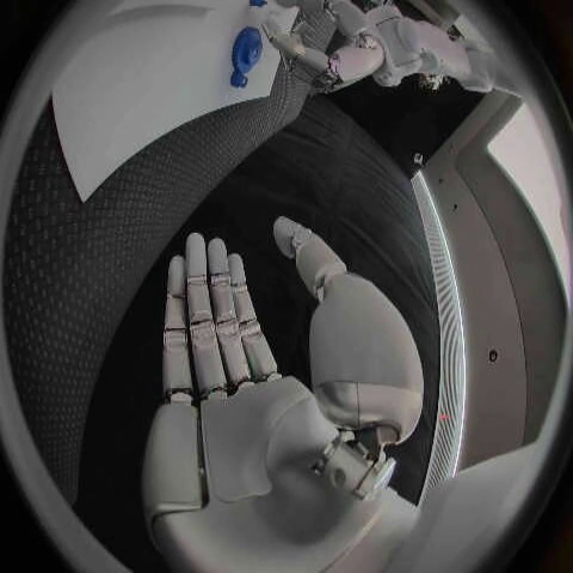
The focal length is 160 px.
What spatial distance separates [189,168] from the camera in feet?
0.652

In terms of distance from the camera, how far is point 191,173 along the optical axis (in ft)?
0.689

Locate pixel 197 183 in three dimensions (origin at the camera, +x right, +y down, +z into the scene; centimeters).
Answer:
(-15.0, -14.6, 24.0)

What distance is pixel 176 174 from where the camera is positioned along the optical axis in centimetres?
17.9

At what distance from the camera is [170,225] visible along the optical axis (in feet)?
0.727

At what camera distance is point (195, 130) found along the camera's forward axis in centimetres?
16.2

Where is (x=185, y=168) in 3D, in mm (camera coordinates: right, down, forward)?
(-145, -141, 191)

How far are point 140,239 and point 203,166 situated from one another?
142 millimetres

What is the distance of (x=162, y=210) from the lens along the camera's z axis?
18.9 cm

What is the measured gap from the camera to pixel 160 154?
0.438 ft

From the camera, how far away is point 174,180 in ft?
0.598

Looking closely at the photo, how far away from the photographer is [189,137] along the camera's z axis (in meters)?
0.161

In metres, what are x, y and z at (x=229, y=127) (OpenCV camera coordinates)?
(-0.095, -0.231, 0.229)
